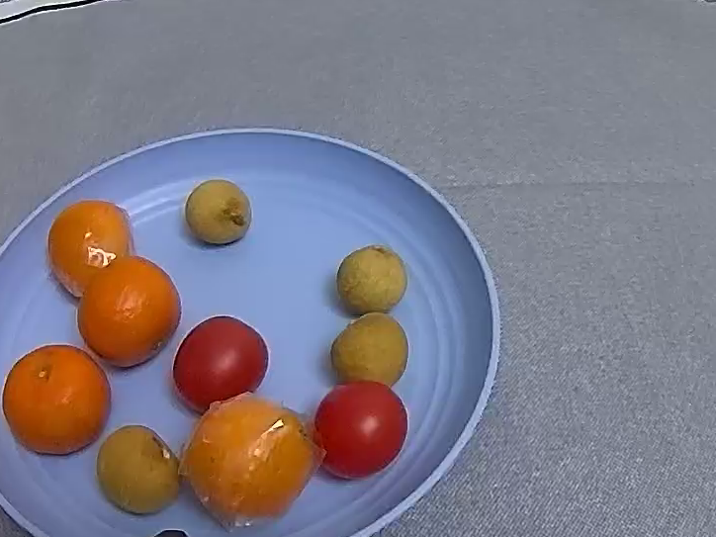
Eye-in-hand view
Turning the picture a quarter turn clockwise, is the red tomato located at (361,421) then above or below the small yellow fruit located at (136,471)? below
If the red tomato located at (361,421) is towed to the right on screen, is it being pulled toward the small yellow fruit located at (136,471)? no
